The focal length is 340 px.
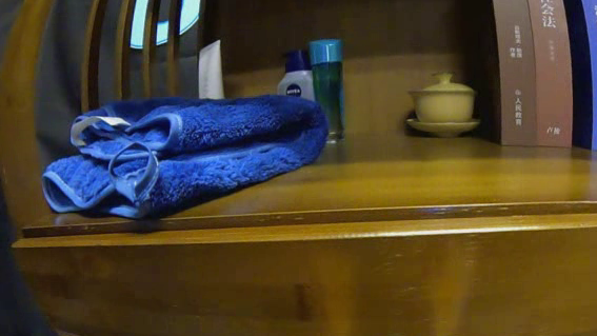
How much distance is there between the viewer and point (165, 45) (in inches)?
15.49

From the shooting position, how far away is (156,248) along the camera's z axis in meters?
0.140

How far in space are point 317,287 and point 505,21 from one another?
30.2cm

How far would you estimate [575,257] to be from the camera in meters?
0.093

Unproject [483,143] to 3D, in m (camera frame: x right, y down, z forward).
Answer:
(0.173, -0.034, 0.296)

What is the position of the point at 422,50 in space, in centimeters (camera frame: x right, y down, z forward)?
(15.4, -19.3, 42.8)

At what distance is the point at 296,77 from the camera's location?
16.71 inches

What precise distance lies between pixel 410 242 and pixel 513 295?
48mm

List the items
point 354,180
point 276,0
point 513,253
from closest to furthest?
point 513,253, point 354,180, point 276,0

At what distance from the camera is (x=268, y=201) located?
0.160m

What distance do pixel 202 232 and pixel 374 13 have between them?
0.428 meters

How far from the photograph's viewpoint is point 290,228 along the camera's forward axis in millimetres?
131

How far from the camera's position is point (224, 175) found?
0.185 metres

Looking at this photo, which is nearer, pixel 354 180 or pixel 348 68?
pixel 354 180

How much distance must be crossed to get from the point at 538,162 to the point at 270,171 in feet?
0.572

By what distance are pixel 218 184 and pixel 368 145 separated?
19.4 centimetres

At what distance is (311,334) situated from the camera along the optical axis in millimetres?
125

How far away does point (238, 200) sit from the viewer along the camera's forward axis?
17.1 cm

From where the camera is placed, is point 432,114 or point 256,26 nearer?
point 432,114

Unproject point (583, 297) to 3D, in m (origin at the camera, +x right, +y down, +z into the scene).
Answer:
(0.111, 0.055, 0.092)

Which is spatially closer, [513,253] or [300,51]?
[513,253]

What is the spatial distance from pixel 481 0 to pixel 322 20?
21.9cm

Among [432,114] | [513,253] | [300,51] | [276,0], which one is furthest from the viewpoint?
[276,0]
